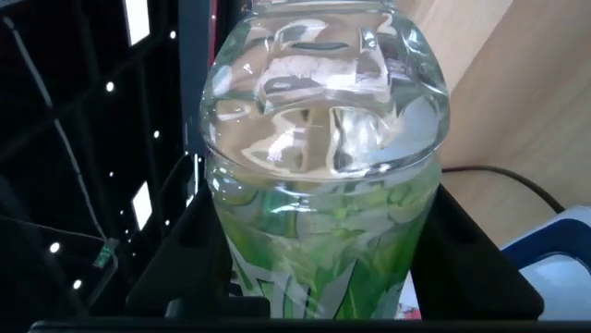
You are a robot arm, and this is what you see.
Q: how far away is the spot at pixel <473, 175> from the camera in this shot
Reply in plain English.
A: The distance from the camera to the spot at pixel <473, 175> is 311 millimetres.
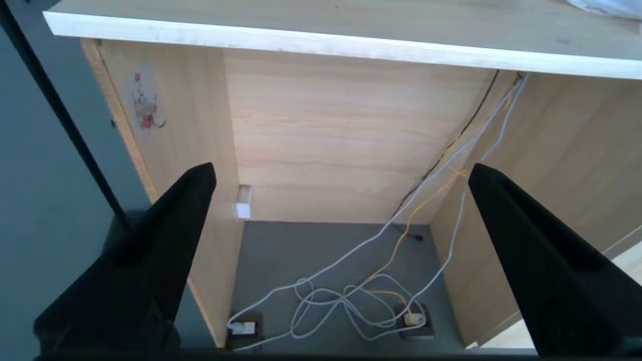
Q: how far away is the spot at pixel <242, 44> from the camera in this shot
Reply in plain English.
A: The distance from the camera to the spot at pixel <242, 44> is 271 millimetres.
